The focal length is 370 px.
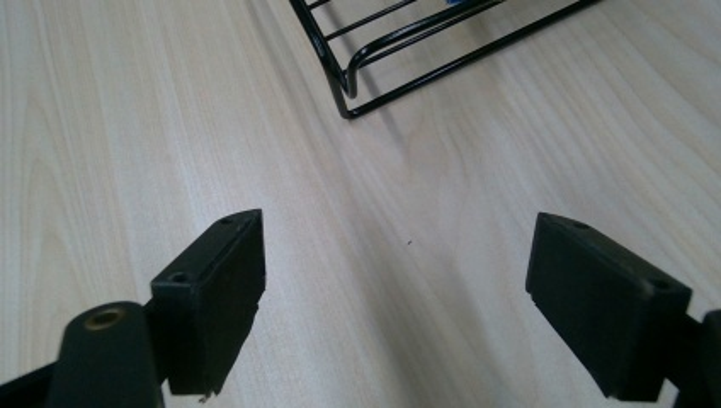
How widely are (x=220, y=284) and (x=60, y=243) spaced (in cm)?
15.5

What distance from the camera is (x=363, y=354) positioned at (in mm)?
143

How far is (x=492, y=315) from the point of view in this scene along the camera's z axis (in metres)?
0.14

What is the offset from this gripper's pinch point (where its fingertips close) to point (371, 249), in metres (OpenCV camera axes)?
(-0.004, 0.012, 0.042)

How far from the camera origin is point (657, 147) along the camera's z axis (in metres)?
0.15

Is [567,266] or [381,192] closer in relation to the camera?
[567,266]

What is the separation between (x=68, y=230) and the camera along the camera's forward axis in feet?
0.57

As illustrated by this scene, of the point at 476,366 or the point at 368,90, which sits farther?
the point at 368,90

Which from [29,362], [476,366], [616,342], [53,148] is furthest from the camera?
[53,148]

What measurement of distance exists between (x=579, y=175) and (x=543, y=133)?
2.3 centimetres

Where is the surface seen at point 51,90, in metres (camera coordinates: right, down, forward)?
(-0.169, -0.062, 0.202)

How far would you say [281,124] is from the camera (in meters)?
0.18

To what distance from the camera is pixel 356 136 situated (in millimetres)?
170

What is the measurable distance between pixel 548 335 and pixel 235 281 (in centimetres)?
11.8

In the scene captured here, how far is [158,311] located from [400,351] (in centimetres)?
10.1

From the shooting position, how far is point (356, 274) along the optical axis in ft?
0.50

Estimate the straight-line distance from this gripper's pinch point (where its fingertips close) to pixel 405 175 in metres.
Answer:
0.05

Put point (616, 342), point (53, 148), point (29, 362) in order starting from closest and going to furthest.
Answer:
point (616, 342) < point (29, 362) < point (53, 148)

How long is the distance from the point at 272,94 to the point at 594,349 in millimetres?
164

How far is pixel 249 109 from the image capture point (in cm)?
18.2

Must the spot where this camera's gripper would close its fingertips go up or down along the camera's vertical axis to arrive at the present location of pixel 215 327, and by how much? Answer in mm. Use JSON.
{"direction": "down", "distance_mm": 17}

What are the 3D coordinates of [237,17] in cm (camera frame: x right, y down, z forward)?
(-6.7, -10.1, 20.0)

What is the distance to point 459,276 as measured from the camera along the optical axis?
0.482 ft

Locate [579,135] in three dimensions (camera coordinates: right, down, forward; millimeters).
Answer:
(94, -29, 157)

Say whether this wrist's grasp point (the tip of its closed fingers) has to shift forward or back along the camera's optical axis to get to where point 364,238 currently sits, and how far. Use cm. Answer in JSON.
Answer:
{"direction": "forward", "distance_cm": 4.4}

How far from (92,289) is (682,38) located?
28.7 centimetres

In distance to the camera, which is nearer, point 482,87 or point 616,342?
point 616,342
